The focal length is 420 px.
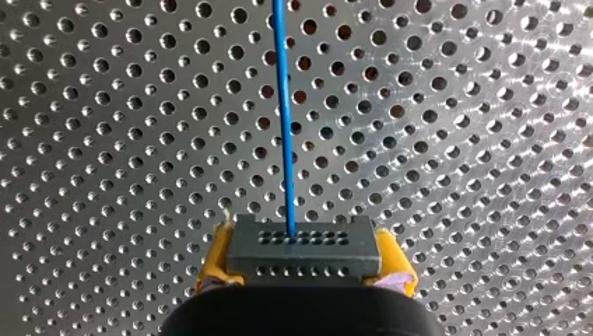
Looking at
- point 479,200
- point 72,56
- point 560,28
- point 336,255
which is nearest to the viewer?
point 336,255

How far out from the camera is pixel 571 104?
0.254 metres

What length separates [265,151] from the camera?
0.277 metres

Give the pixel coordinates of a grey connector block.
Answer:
(304, 248)

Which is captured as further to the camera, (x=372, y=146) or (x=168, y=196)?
(x=168, y=196)

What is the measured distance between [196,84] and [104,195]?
10.4 cm

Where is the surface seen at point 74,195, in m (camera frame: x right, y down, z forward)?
(-0.154, 0.011, 0.292)

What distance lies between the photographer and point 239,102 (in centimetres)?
26.0

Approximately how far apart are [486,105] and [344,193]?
0.338 feet

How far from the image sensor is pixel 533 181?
272 millimetres

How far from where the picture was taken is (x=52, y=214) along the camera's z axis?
29.9 centimetres

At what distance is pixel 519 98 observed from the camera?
251 millimetres

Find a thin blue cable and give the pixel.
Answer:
(287, 128)

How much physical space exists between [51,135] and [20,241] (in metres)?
0.093

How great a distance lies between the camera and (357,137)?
0.885 ft

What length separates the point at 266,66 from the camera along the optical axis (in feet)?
0.820

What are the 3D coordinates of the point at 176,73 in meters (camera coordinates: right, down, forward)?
(-0.073, -0.064, 0.254)

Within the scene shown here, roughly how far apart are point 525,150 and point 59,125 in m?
0.295

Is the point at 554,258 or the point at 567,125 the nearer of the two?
the point at 567,125
